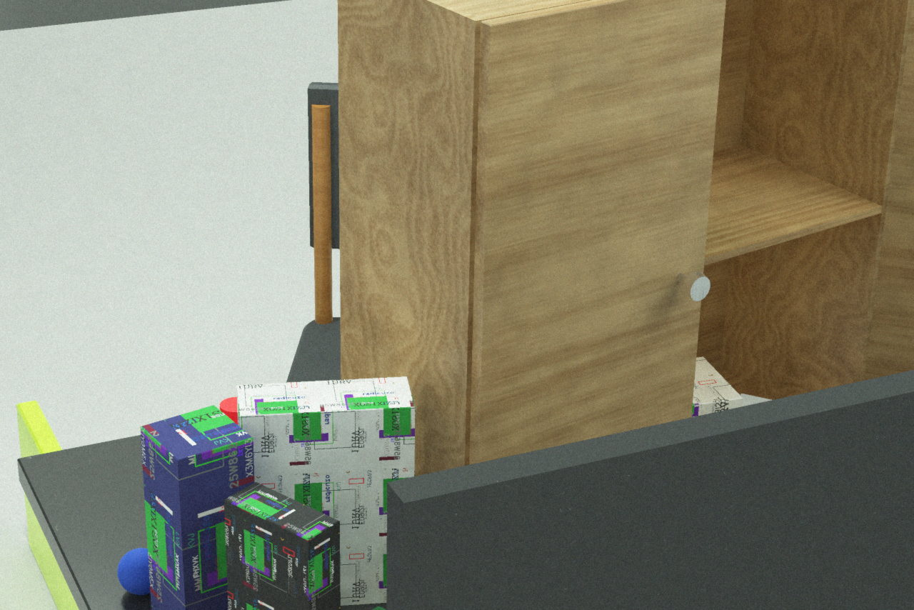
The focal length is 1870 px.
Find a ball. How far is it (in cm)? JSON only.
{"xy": [135, 571], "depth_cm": 170.2}
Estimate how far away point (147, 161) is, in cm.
484.7
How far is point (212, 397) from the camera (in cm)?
369.4
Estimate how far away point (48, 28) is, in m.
5.87
